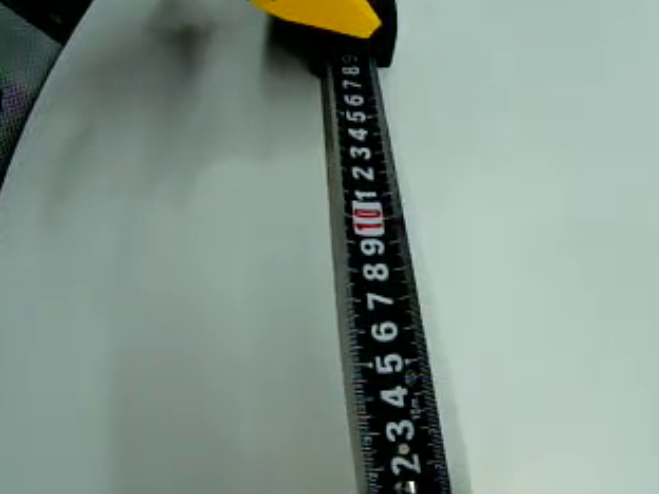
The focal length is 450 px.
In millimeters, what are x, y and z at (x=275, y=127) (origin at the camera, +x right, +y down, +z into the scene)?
(-25, -52, 192)

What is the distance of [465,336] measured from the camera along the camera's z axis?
0.14 meters

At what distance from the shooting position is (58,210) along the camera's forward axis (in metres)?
0.20

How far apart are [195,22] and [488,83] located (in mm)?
185

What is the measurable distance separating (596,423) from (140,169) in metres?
0.22

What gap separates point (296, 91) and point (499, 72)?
93 millimetres

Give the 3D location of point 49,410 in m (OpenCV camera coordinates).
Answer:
(-0.125, 0.065, 0.157)

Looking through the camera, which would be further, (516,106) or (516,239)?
(516,106)

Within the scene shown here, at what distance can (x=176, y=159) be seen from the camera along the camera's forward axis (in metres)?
0.20

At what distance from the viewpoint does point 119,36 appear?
0.886 ft

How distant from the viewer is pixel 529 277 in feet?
0.46

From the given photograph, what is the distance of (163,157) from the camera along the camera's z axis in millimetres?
200

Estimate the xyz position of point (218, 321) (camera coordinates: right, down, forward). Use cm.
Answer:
(-4.1, 2.6, 15.7)

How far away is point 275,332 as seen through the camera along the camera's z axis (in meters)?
0.15

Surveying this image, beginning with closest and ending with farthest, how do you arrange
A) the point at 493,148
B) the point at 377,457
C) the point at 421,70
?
the point at 377,457 < the point at 493,148 < the point at 421,70

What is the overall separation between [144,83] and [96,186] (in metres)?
0.07

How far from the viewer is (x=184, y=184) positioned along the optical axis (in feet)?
0.62

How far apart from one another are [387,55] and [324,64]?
29 millimetres

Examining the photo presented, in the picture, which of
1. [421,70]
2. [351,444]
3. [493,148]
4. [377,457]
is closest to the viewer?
[377,457]

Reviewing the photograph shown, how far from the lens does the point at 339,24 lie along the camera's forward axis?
0.16 meters

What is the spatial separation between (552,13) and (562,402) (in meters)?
0.20

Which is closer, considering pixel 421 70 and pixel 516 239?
pixel 516 239

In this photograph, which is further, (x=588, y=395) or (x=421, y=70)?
(x=421, y=70)
